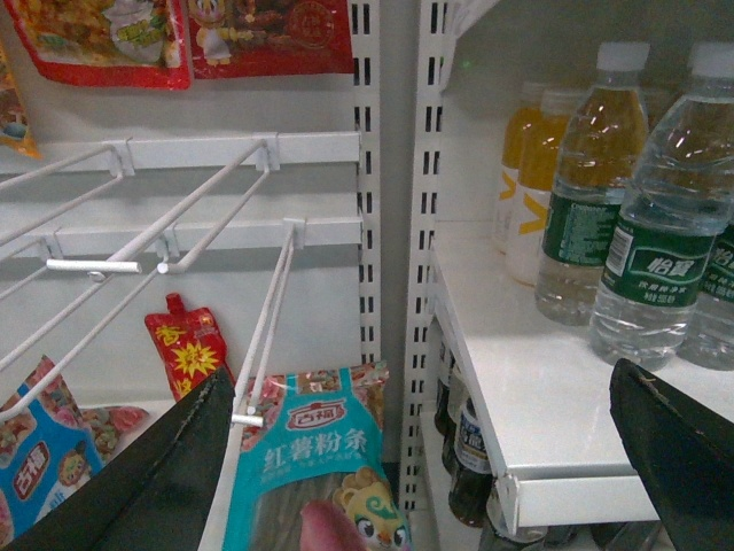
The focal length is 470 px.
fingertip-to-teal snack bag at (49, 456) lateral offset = 28.6 centimeters to the left.
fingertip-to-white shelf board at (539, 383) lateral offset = 11.5 centimeters to the right.
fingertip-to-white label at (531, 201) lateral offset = 13.7 centimeters to the right.
